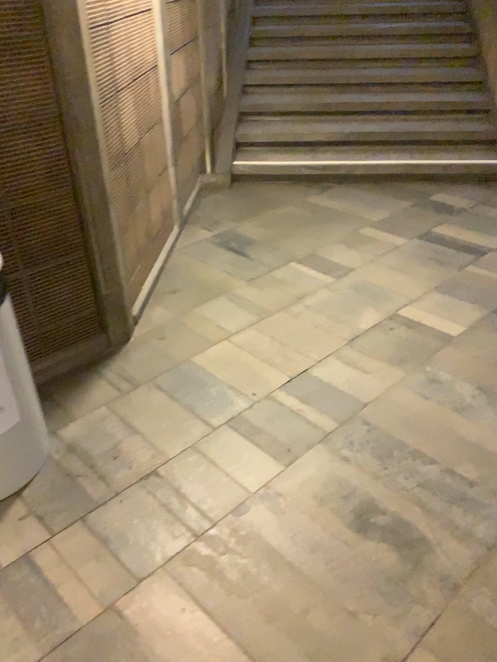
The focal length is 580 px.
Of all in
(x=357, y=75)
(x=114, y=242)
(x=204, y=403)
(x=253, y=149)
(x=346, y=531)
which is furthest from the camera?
(x=357, y=75)

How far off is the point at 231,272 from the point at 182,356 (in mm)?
788

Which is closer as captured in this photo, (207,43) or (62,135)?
(62,135)

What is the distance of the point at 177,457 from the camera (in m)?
1.94

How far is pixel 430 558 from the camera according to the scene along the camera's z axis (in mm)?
1582

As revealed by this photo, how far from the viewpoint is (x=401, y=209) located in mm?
3778

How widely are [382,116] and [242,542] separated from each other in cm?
389

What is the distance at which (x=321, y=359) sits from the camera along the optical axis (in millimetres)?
2389

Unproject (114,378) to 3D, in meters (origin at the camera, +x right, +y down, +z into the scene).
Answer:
(-0.53, 0.19, 2.31)

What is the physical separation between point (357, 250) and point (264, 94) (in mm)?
2280

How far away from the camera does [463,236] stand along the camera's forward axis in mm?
3393

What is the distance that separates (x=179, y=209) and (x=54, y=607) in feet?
8.28

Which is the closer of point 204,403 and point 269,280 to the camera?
point 204,403

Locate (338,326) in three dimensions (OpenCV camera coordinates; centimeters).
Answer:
(40, -2, 260)

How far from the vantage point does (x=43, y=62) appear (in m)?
1.85

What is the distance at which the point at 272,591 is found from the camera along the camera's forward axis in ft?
4.97

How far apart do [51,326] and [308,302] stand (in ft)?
3.89

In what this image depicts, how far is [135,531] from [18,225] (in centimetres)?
110

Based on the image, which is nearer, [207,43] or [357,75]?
[207,43]

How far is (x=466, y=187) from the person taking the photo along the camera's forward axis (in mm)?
4078

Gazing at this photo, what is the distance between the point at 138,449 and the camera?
77.5 inches

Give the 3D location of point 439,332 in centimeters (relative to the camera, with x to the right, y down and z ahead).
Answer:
(84, 1, 254)

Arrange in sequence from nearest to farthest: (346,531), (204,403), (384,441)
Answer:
(346,531) → (384,441) → (204,403)
